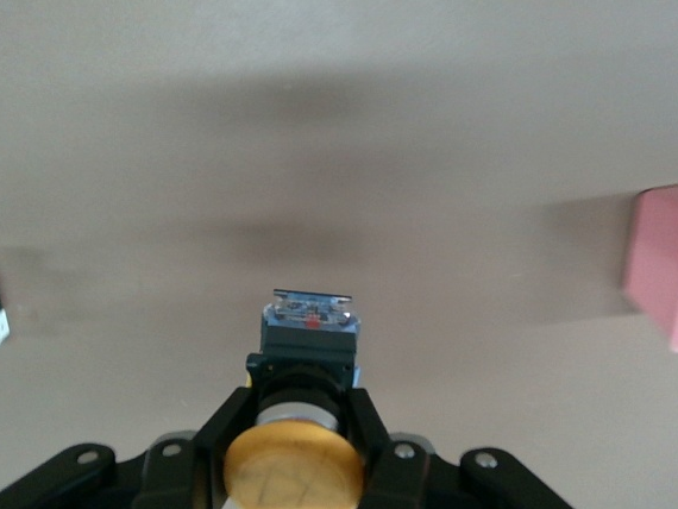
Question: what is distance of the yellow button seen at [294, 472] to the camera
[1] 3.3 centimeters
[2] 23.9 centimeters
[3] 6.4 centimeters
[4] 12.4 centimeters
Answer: 4

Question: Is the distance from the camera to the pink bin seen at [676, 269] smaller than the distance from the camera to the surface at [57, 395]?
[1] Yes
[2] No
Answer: 1

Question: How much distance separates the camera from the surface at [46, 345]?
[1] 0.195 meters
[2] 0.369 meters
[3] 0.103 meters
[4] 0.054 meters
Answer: 2

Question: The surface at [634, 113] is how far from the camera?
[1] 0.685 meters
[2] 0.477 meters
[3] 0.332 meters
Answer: 3

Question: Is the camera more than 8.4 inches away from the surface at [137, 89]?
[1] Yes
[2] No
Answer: 1

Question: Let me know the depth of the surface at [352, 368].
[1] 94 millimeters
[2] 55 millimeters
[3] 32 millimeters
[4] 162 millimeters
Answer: 4

